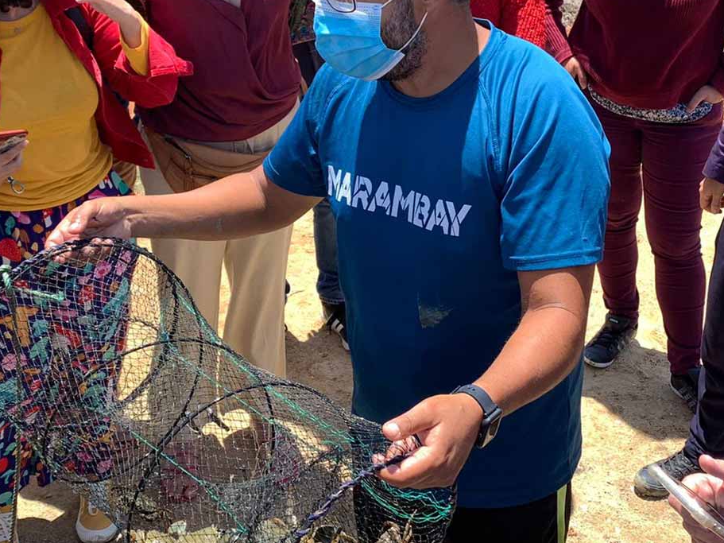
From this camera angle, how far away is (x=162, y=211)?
2713 mm

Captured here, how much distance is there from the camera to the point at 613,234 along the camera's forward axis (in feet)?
15.9

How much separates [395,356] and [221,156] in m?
1.69

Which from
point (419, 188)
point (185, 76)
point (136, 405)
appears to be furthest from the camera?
point (185, 76)

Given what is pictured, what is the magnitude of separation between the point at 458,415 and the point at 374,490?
0.38 m

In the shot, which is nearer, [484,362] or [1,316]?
[484,362]

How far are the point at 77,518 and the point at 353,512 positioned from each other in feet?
6.37

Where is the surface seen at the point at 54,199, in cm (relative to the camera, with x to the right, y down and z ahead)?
(-95, -22, 345)

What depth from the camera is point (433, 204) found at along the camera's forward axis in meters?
2.38

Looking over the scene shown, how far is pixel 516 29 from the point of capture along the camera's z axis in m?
4.35

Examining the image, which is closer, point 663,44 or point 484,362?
point 484,362

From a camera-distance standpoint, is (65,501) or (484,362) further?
(65,501)

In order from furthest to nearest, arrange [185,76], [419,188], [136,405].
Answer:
[185,76]
[136,405]
[419,188]

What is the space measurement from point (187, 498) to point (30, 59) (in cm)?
139

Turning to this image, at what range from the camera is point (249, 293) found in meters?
4.26

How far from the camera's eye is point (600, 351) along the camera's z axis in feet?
16.6

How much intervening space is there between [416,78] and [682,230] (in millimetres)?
2483

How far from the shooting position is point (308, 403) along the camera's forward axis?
10.0ft

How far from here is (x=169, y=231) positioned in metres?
2.74

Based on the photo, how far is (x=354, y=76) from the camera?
2441 mm

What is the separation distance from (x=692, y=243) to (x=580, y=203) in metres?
2.56

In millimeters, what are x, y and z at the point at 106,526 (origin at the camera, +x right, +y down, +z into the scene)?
(-899, 897, 3983)

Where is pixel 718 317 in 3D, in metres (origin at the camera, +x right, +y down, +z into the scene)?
(1.21, 0.16, 3.83)
